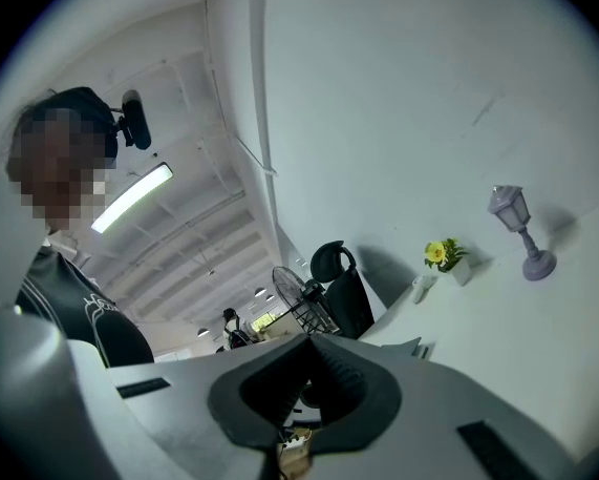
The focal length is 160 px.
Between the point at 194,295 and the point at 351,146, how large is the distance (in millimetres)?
5429

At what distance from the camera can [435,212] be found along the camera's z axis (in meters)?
0.379

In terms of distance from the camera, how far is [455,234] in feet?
1.125

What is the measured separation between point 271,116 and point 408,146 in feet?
3.030

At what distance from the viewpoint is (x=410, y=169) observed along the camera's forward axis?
39.2cm

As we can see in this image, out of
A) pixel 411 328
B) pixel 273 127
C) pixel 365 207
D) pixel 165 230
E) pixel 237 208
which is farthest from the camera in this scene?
pixel 237 208

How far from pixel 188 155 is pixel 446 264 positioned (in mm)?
2835

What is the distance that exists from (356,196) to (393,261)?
0.340 metres

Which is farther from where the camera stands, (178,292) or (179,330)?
(179,330)

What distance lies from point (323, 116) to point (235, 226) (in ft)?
12.164

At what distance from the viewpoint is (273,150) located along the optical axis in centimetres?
117.0

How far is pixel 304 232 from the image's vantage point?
153.4cm

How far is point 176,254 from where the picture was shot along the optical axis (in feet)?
11.057

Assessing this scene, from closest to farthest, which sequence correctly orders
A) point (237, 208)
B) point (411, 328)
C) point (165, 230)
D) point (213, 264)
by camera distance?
point (411, 328)
point (165, 230)
point (237, 208)
point (213, 264)

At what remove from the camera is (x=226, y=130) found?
5.812 ft

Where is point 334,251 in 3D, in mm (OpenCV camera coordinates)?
(164, 54, 735)

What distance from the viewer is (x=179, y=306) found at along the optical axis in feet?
13.363

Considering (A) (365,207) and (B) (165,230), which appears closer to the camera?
(A) (365,207)

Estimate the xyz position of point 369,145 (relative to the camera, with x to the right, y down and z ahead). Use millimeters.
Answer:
(234, -328, 472)

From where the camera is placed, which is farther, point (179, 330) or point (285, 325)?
point (179, 330)

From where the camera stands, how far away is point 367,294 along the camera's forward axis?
3.369ft

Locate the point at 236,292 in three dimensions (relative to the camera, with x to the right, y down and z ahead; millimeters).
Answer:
(-2139, 1738, 5014)

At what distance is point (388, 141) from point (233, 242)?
4384 millimetres
